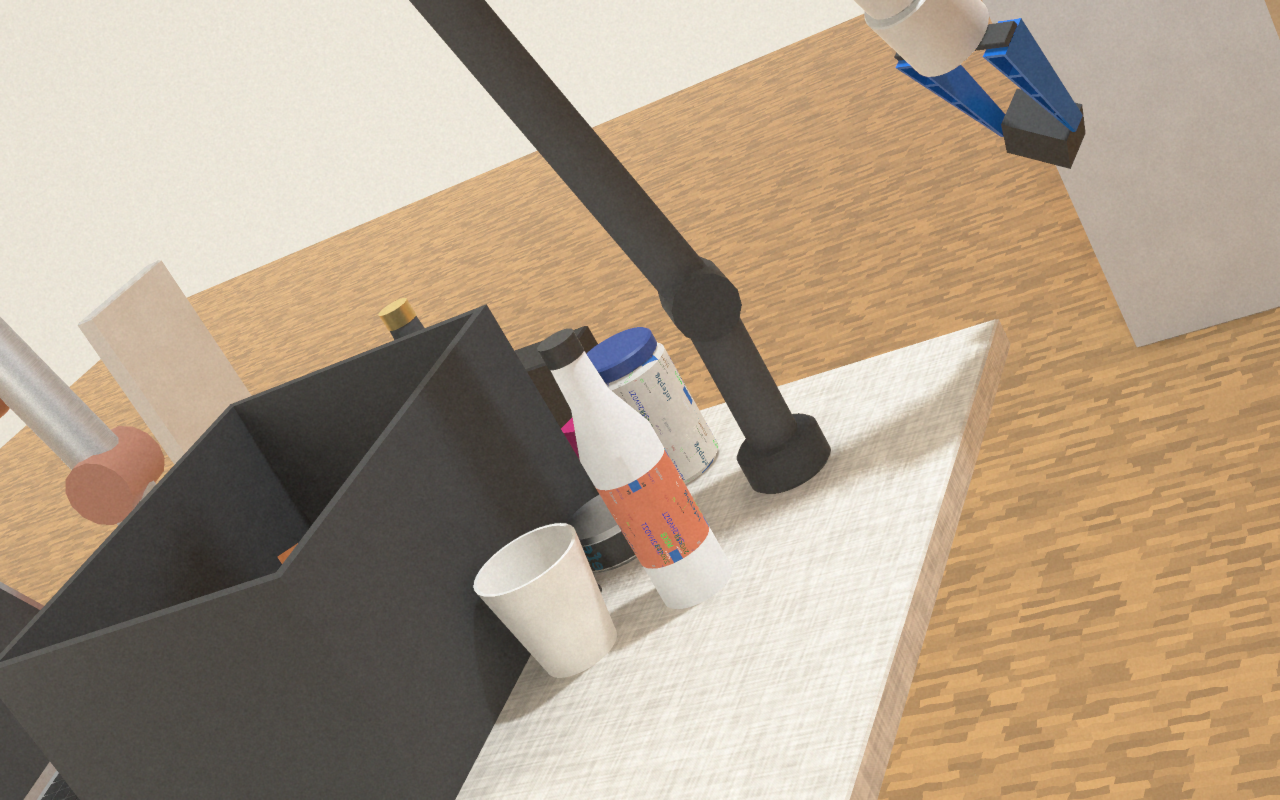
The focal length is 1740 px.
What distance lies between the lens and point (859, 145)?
4.612 meters

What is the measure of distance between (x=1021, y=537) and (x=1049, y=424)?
31.5cm

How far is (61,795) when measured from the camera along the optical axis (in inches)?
62.42

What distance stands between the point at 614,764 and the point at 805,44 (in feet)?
16.227

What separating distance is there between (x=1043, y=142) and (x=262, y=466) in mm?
766

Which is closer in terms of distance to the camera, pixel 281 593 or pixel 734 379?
pixel 281 593

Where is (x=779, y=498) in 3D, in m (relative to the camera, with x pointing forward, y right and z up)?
(1.418, 0.114, -0.080)

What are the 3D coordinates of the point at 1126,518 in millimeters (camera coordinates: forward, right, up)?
(2474, 691, -168)

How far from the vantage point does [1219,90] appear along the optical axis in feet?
8.604

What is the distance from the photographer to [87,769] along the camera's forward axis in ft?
4.358

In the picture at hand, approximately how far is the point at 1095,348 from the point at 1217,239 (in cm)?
30.6

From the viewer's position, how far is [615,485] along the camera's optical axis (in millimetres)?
1295

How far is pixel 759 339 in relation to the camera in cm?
376.6

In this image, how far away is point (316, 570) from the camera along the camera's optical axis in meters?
1.202

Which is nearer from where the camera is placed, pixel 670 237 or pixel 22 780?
pixel 670 237

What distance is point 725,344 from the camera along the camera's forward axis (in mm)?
1385

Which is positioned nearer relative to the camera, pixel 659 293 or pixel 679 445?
pixel 659 293
